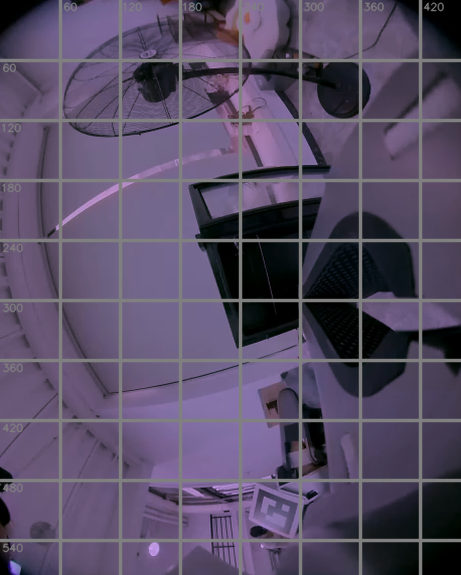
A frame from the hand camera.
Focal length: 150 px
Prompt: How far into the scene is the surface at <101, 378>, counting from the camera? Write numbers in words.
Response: One thousand thirty-seven millimetres.

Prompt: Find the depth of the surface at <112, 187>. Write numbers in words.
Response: Eight hundred fifty millimetres.

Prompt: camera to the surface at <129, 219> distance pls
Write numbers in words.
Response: Nine hundred twelve millimetres.

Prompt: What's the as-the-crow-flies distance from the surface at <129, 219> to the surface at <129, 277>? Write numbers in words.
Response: Four hundred eighteen millimetres.

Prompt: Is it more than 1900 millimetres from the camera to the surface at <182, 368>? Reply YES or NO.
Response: NO.

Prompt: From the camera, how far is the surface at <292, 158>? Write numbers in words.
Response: Seven hundred ninety-three millimetres.

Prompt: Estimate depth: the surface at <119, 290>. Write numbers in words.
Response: Nine hundred seventy-three millimetres.

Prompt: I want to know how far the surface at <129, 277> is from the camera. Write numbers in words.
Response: Nine hundred seventy-two millimetres.

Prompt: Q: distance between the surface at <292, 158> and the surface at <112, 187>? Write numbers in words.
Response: One thousand two hundred eighty-nine millimetres.

